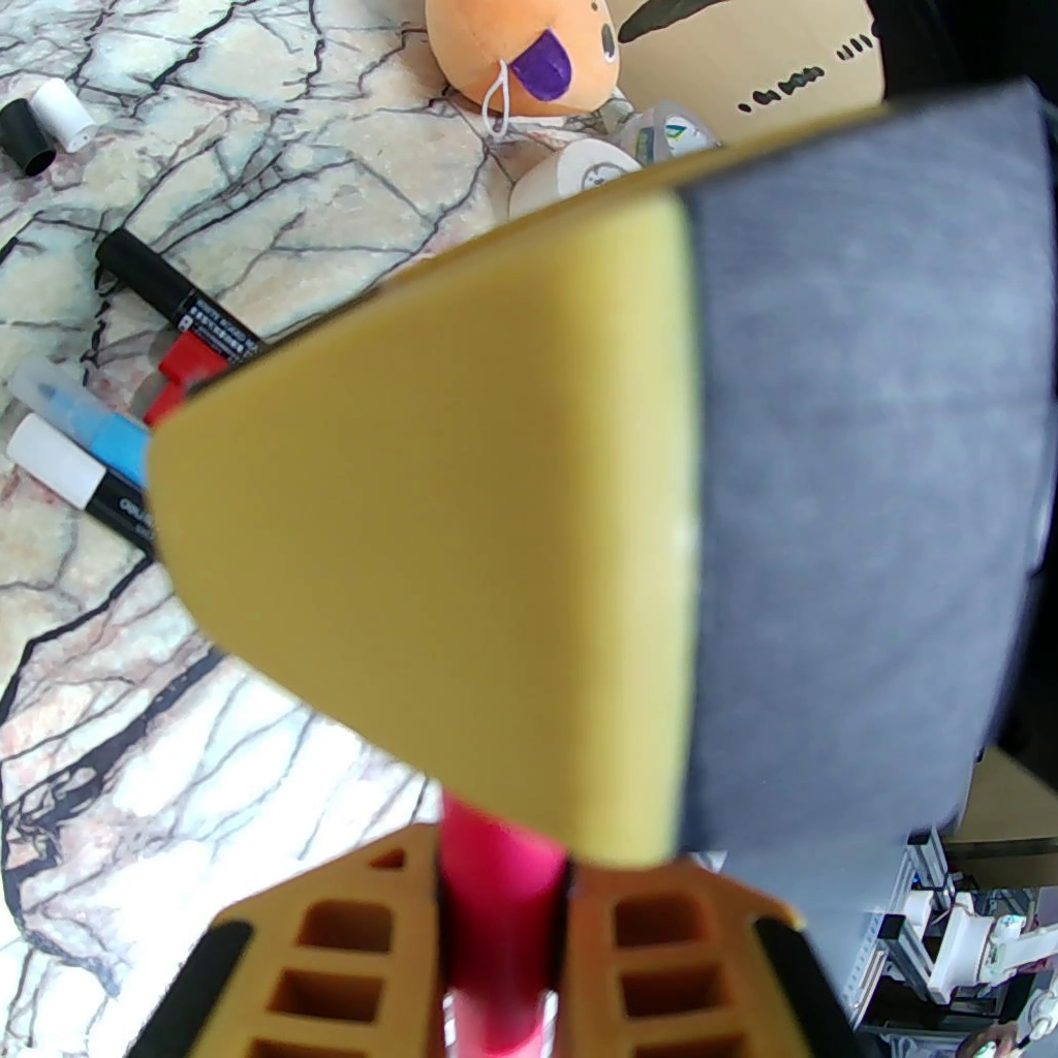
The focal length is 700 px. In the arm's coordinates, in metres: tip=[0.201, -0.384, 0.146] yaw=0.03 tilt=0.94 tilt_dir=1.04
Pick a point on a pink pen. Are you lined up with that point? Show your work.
Pink pen: at (500, 910)
Where the gripper would land, going straight down: (210, 746)
Gap right in the image: about -0.013 m (measured in the arm's xy plane; from this camera angle, the point appears right of the landing spot)
Gap up in the image: about -0.006 m
Image right, in the arm's axes = (cos(yaw), sin(yaw)) = (cos(0.03), sin(0.03)) = (1.000, 0.030)
Image up, in the arm's axes = (-sin(yaw), cos(yaw)) = (-0.030, 1.000)
Move = gap right * image right + gap up * image up = -0.013 * (1.000, 0.030) + (-0.006) * (-0.030, 1.000) = (-0.013, -0.006) m
Target = tip + move = (0.201, -0.384) + (-0.013, -0.006) = (0.188, -0.390) m
Distance to move = sqrt((-0.013)^2 + (-0.006)^2) = 0.014 m
Lined up (within 0.02 m)? 0.014 < 0.02, so yes
